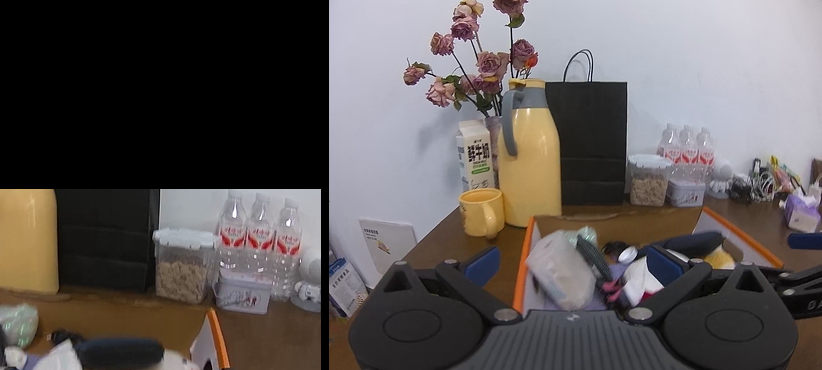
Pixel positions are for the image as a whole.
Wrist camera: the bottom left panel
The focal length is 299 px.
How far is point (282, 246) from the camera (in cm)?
55.6
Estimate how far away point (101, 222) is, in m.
0.587
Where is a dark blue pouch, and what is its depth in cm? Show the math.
Pixel: (122, 351)
Opposite edges: (77, 356), (163, 354)
Apparent size = √((163 - 77)² + (356 - 354)²) = 86 px
True size ≈ 7.5 cm
Distance = focal length · true size / apparent size = 299 · 7.5 / 86 = 26.1 cm
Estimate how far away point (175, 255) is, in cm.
55.2
